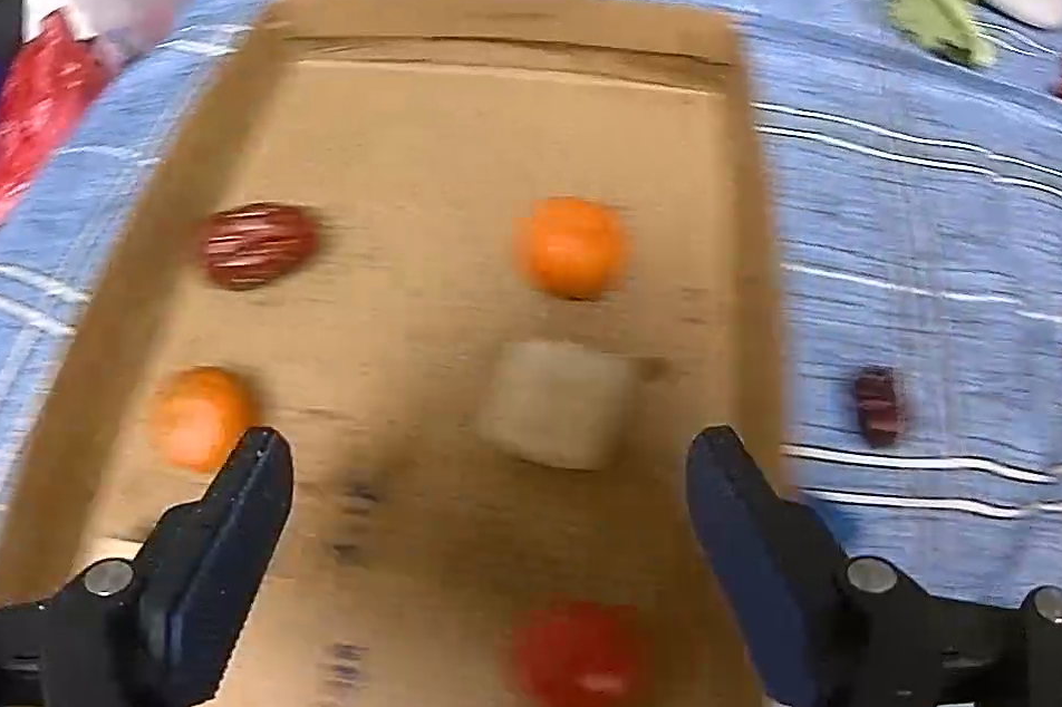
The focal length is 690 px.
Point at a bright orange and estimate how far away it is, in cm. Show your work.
Location: (571, 241)
Endpoints: (518, 248), (626, 248)
Apparent size = 626 - 518 = 108 px
True size ≈ 3.4 cm
Depth = focal length × true size / apparent size = 690 × 3.4 / 108 = 21.7 cm
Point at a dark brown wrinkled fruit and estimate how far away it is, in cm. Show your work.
Location: (256, 245)
Endpoints: (252, 203), (267, 282)
Apparent size = √((267 - 252)² + (282 - 203)²) = 80 px
True size ≈ 2.8 cm
Depth = focal length × true size / apparent size = 690 × 2.8 / 80 = 24.1 cm
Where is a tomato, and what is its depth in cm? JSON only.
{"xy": [578, 654], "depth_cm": 13.9}
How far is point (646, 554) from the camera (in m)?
0.17
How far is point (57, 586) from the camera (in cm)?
16.4
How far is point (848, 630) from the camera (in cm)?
6.4
